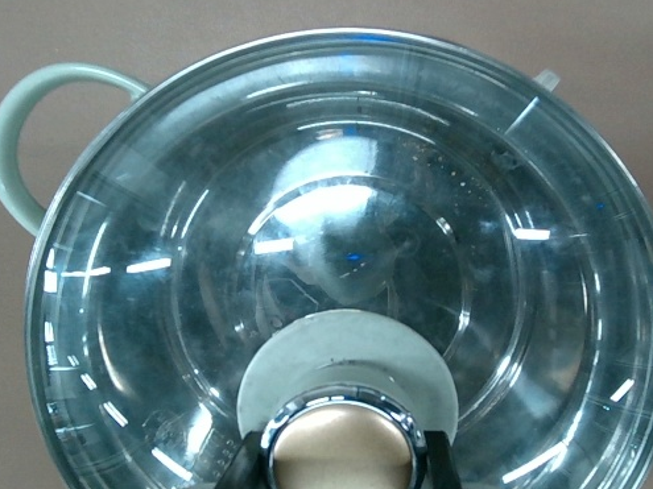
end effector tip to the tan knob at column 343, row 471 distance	0.026 m.
